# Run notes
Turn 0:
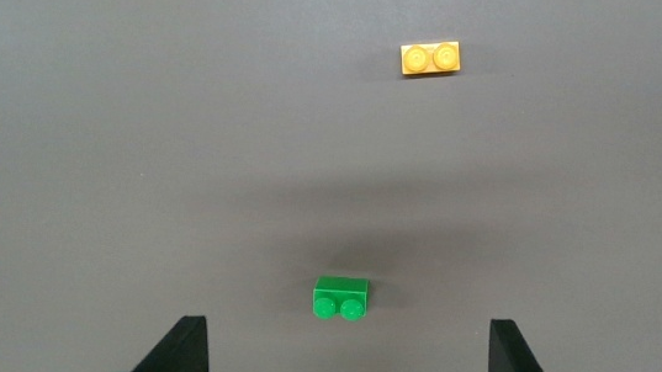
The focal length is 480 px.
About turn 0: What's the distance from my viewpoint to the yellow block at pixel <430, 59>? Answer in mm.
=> 519mm
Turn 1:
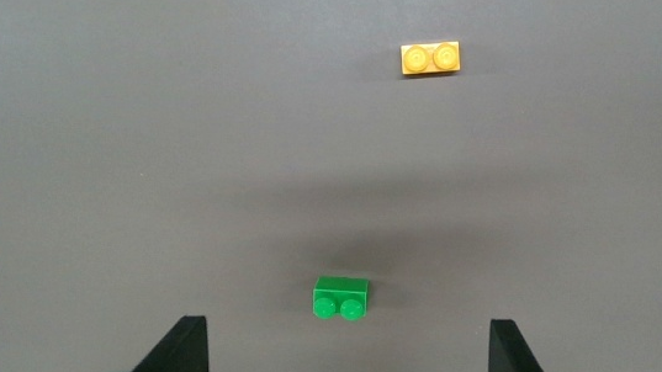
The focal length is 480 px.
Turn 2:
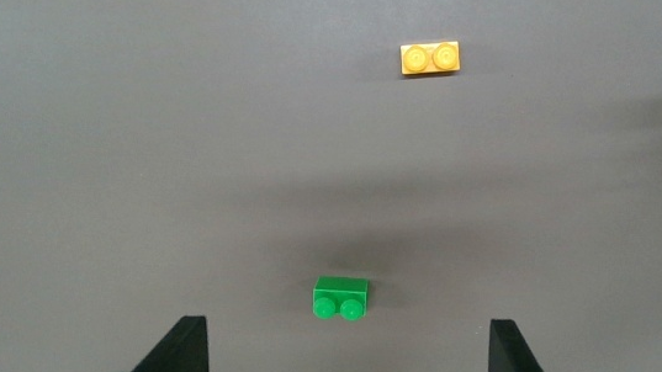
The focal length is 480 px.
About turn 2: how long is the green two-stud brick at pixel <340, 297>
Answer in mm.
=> 64mm
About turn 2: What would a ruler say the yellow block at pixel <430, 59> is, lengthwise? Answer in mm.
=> 62mm
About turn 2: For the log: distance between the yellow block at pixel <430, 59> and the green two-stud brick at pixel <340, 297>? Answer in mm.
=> 297mm
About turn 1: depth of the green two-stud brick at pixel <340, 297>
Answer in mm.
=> 570mm
